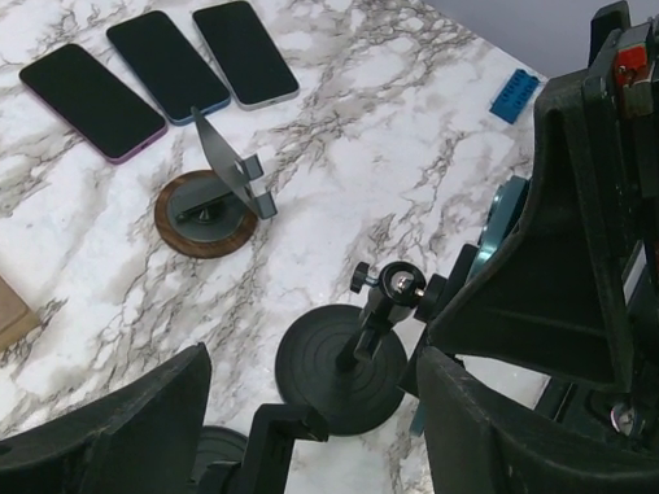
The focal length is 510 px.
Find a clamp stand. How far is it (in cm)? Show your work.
Pixel: (208, 211)
Edges: (169, 244), (238, 156)
Span in the image = sqrt((238 - 169)^2 + (244 - 156)^2) = 112 px
Real span ≈ 9.9 cm
Depth = focal length * real span / span in the image = 510 * 9.9 / 112 = 45.1 cm
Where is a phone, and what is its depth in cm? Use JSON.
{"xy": [116, 121], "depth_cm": 49.4}
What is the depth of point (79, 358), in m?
0.407
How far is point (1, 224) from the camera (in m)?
0.442
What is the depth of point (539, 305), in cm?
18.1
